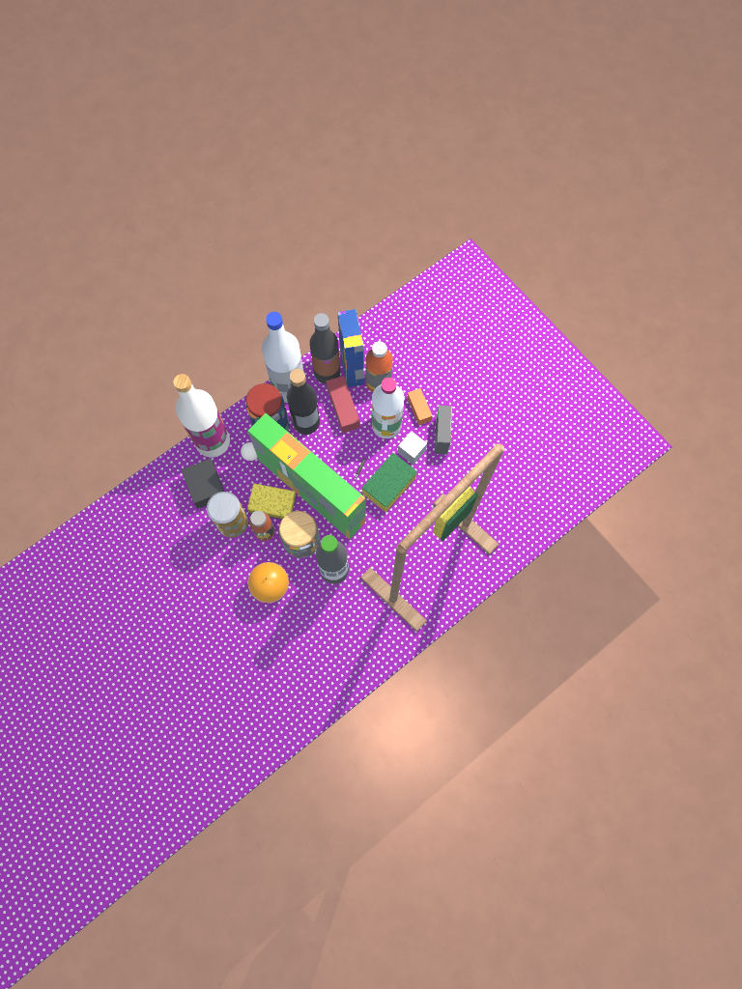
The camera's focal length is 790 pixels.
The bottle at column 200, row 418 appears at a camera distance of 1.54 metres.
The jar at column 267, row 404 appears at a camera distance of 1.60 metres.
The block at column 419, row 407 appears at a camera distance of 1.73 metres.
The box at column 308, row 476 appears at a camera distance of 1.53 metres.
